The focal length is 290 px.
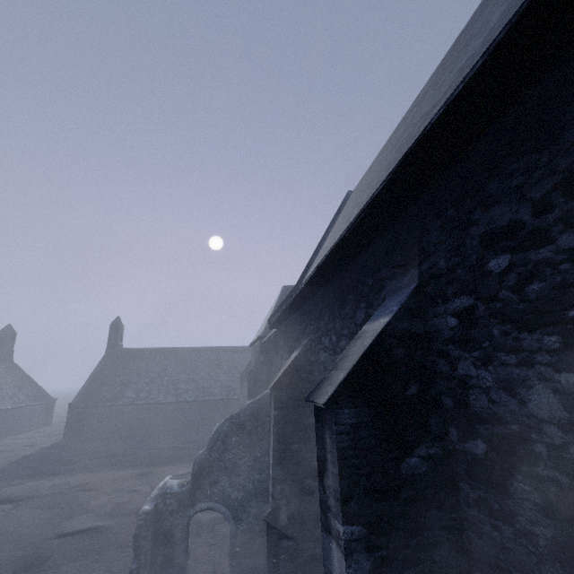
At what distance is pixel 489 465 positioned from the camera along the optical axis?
7.36 ft

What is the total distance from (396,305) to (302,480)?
5134 millimetres

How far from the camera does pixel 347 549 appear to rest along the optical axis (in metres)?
2.29

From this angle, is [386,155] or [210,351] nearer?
[386,155]

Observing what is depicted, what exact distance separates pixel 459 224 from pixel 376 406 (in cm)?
182

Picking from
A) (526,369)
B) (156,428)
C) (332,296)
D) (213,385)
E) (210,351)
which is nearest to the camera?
(526,369)

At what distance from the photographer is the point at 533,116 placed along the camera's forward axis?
1972mm

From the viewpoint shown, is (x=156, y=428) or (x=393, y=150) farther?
(x=156, y=428)

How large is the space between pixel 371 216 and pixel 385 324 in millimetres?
1334

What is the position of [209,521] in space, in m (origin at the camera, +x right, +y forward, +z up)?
(-2.87, 10.61, -8.67)

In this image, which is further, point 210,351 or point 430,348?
point 210,351

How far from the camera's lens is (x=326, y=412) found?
273cm

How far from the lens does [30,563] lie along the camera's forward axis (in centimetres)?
854

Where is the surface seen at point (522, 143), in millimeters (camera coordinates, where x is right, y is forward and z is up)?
(1674, 2041, 1024)

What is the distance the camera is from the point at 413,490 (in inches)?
98.8

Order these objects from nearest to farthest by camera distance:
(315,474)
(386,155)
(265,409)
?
(315,474), (386,155), (265,409)

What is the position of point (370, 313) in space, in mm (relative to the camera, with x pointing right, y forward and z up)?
(1213, 4152, -383)

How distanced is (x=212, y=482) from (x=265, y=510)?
3559mm

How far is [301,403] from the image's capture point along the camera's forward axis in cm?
666

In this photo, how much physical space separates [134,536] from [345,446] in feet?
27.5

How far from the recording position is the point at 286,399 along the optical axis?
21.7 feet

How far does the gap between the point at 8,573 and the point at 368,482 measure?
1215cm

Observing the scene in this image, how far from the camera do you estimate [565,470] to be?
174 centimetres
